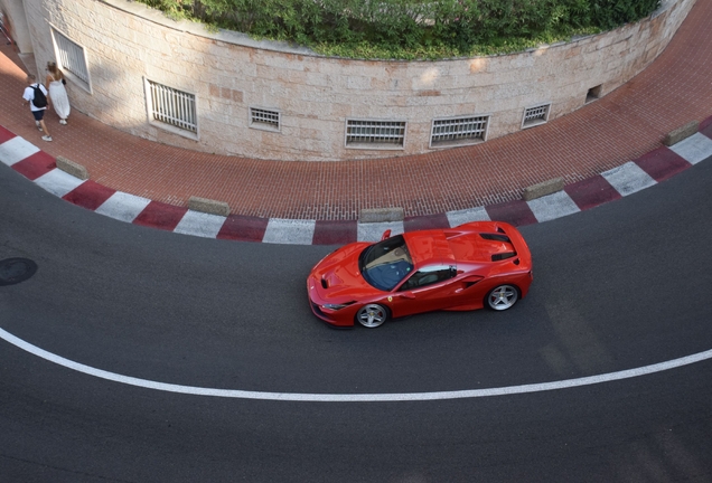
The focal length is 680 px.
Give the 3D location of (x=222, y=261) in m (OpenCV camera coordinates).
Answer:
(-2.71, 0.40, 13.67)

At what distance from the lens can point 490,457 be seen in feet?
32.5

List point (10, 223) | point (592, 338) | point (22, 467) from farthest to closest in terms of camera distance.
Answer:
1. point (10, 223)
2. point (592, 338)
3. point (22, 467)

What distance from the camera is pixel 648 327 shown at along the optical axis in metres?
11.8

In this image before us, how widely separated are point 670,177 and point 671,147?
4.02 feet

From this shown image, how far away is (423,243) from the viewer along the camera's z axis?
1223 cm

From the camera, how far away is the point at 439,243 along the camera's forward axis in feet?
40.1

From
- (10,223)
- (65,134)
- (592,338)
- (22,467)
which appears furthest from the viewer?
(65,134)

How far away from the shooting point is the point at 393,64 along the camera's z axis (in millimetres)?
14766

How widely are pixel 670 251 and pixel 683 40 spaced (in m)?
9.43

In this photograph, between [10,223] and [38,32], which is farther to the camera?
[38,32]

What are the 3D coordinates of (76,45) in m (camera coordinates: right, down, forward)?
(-7.02, -4.94, 16.97)

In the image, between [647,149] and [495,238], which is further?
[647,149]

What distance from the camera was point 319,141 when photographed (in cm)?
1591

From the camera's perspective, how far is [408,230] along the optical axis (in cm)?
1440

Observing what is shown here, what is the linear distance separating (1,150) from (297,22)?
810 centimetres

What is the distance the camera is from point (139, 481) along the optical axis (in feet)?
31.7

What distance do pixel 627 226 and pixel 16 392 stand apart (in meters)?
11.8

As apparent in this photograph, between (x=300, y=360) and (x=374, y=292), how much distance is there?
5.63ft

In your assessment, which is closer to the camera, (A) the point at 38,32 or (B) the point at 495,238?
(B) the point at 495,238

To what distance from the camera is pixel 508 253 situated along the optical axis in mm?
12117

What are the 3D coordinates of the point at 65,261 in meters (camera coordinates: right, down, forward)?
(-5.82, 0.39, 13.52)

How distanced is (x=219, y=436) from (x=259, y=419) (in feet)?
2.11
